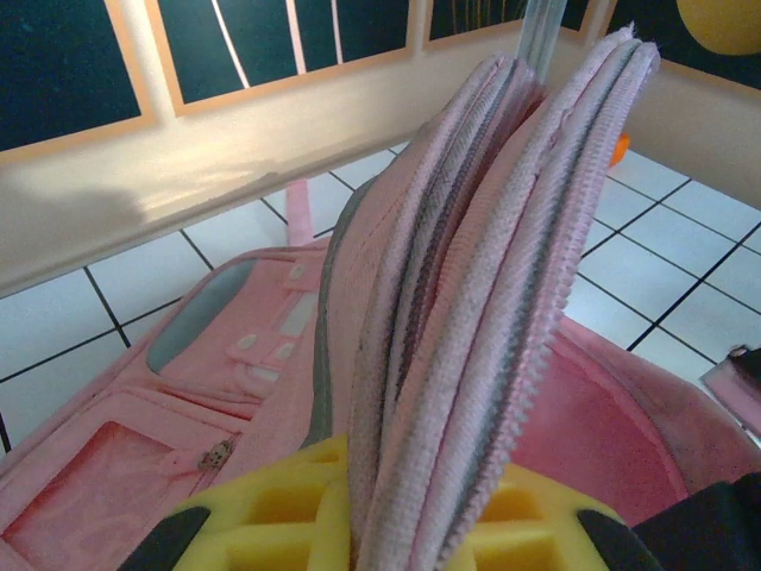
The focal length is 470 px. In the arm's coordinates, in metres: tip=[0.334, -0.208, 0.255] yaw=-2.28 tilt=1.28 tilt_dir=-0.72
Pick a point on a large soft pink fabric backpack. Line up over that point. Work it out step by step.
Large soft pink fabric backpack: at (426, 332)
Spot straight below the gripper: (385, 459)
Gap right in the image ≈ 0.003 m
Gap up in the image ≈ -0.002 m
Image right, in the arm's axes = (cos(yaw), sin(yaw)) = (cos(-2.28), sin(-2.28)) = (-0.651, -0.759)
Image up, in the arm's axes = (-sin(yaw), cos(yaw)) = (0.759, -0.651)
Move = gap right * image right + gap up * image up = 0.003 * (-0.651, -0.759) + (-0.002) * (0.759, -0.651) = (-0.003, -0.001) m
Goal = tip + move = (0.334, -0.208) + (-0.003, -0.001) = (0.331, -0.209) m
Distance to move = sqrt((-0.003)^2 + (-0.001)^2) = 0.003 m
Lined up before moving (within 0.02 m)? 0.003 < 0.02, so yes
